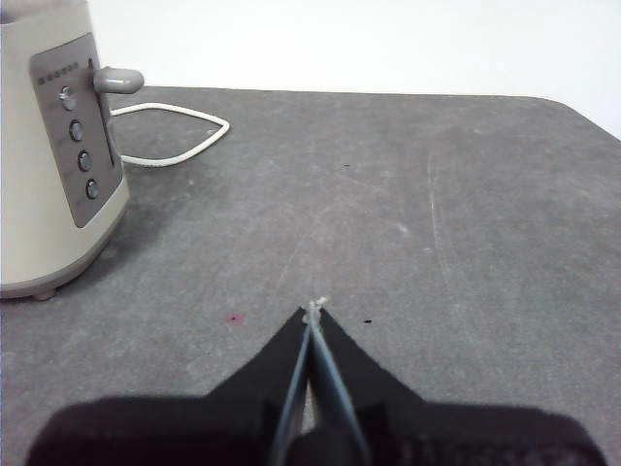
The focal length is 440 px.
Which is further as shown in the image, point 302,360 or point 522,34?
point 522,34

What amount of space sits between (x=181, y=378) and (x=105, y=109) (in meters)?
0.196

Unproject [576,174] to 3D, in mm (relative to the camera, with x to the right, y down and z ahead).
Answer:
(290, -64, 493)

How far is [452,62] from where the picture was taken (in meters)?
0.702

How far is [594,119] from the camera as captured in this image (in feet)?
2.442

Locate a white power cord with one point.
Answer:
[173,162]

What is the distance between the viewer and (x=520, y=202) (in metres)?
0.435

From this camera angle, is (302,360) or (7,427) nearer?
(302,360)

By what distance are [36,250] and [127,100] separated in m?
0.447

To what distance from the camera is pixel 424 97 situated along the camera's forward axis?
71.9 centimetres

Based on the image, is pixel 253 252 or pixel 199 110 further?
pixel 199 110

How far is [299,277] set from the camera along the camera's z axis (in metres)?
0.328

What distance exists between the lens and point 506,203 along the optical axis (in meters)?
0.432

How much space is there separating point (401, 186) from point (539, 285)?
6.78 inches

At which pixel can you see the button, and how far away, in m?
(77, 131), 0.279 m

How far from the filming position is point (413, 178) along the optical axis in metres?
0.473

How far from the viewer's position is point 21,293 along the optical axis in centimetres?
28.1

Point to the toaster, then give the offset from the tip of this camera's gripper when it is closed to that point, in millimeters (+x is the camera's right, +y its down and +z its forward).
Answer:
(53,165), offset (-156, -65, 126)

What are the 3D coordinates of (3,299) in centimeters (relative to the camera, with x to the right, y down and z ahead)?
(-21.2, 4.6, 29.6)

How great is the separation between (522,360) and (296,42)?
1.913 feet
